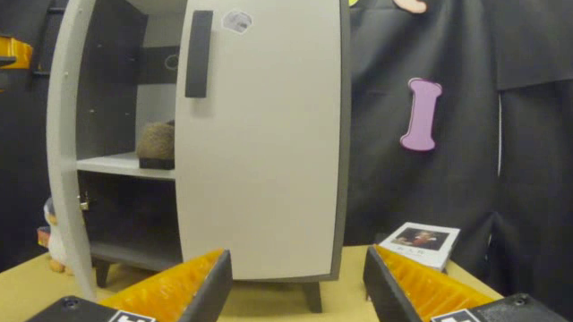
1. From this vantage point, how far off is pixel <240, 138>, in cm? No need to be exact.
42
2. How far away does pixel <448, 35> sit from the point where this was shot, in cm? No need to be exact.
92
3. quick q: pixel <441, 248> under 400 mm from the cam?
No
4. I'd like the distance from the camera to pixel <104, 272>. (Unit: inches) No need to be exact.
19
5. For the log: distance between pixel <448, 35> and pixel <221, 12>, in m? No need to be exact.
0.99
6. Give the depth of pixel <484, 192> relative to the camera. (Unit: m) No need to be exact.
0.98
